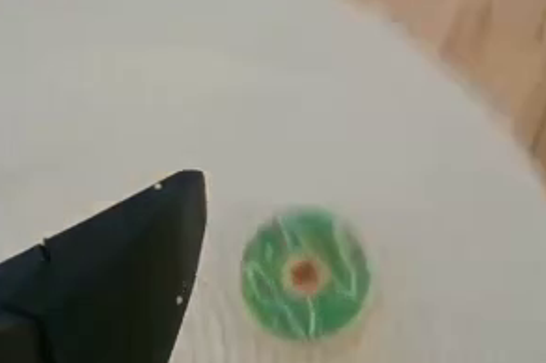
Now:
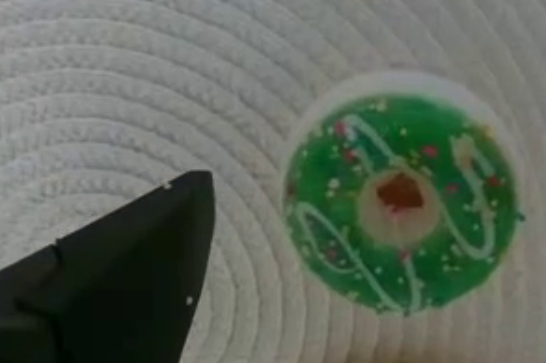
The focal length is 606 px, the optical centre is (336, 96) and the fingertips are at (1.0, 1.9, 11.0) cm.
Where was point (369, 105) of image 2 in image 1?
[290, 212]
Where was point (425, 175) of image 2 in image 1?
[321, 257]
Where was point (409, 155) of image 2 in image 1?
[312, 242]
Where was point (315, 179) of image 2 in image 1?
[261, 247]
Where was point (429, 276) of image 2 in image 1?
[321, 308]
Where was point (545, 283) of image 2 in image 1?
[389, 331]
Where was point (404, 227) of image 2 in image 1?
[306, 288]
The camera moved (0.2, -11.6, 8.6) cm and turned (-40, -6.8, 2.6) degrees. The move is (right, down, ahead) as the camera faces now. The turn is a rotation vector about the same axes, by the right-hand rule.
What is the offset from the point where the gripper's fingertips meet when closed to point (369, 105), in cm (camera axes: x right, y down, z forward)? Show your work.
In image 1: (290, 212)
Lens distortion: small
With the camera's turn undone = (290, 212) rotated by (40, 6.8, -2.6) degrees = (359, -242)
Parallax in y = -242 - 105 = -347 px
Pixels from centre = -242 - 96 = -338 px
Depth = (focal length · move down - pixels from centre · move ahead) / parallax = (606 · (-11.6) - (-338) · 8.6) / (-347) = (-7029.6 - (-2906.8)) / (-347) = -4122.8 / (-347) = 11.9 cm
Right of the camera = (x - centre x) · depth / focal length = (369 - 336) · 11.9 / 606 = 0.6 cm
Down from the camera = (y - centre y) · depth / focal length = (105 - 96) · 11.9 / 606 = 0.2 cm
Offset = (right, down, depth) - fingertips = (0.6, 0.2, 11.9) - (1.0, 1.9, 11.0) = (-0.4, -1.7, 0.9) cm
Between the fingers? maybe
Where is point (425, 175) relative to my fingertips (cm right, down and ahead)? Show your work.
In image 1: (321, 257)
Lens distortion: small
With the camera's turn undone = (321, 257) rotated by (40, 6.8, -2.6) degrees = (395, -190)
Parallax in y = -190 - 175 = -365 px
Pixels from centre = -190 - 96 = -286 px
Depth = (focal length · move down - pixels from centre · move ahead) / parallax = (606 · (-11.6) - (-286) · 8.6) / (-365) = (-7029.6 - (-2459.6)) / (-365) = -4570 / (-365) = 12.5 cm
Right of the camera = (x - centre x) · depth / focal length = (425 - 336) · 12.5 / 606 = 1.8 cm
Down from the camera = (y - centre y) · depth / focal length = (175 - 96) · 12.5 / 606 = 1.6 cm
Offset = (right, down, depth) - fingertips = (1.8, 1.6, 12.5) - (1.0, 1.9, 11.0) = (0.8, -0.3, 1.5) cm
Between the fingers? no
